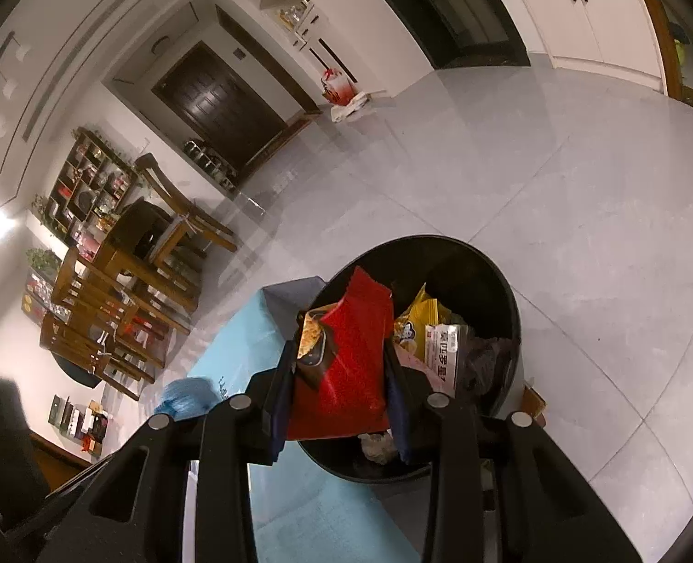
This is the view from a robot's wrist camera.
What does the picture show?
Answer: A gripper holds a red packet over a black bin containing rubbish, in a tiled room with wooden chairs and a table in the background.
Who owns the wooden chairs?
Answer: I can't tell from the photo who owns them.
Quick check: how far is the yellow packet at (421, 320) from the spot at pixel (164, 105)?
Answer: approximately 4700 millimeters
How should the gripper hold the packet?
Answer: Gently, without crushing or tearing it.
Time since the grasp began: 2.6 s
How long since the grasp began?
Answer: 2.6 seconds
